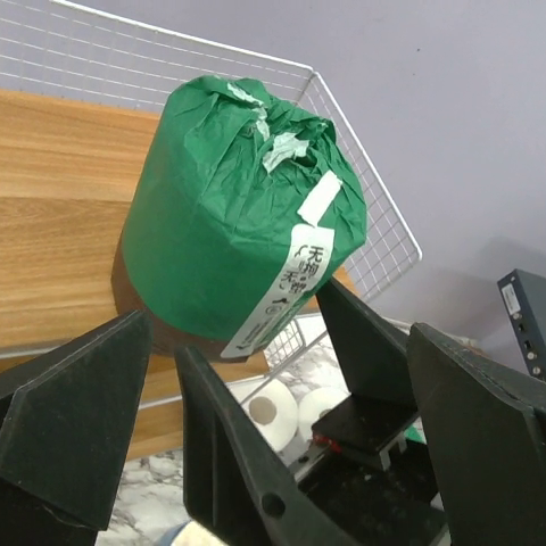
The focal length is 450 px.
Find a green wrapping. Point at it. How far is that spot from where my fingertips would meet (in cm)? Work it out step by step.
Where the fingertips would meet: at (273, 334), depth ≈ 14.9 cm
Green wrapping: at (238, 156), depth ≈ 18.0 cm
Ahead = object depth − fingertip depth = 18.0 − 14.9 = 3.1 cm
Right of the fingertips ≈ -1.6 cm
Down from the fingertips ≈ -6.8 cm
Total distance = √(ahead² + right² + down²) = √(3.1² + (-1.6)² + (-6.8)²) = 7.6 cm
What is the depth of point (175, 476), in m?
0.61
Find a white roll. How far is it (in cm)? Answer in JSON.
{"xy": [324, 398], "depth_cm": 66.2}
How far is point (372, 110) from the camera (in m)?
0.58
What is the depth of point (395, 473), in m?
0.21
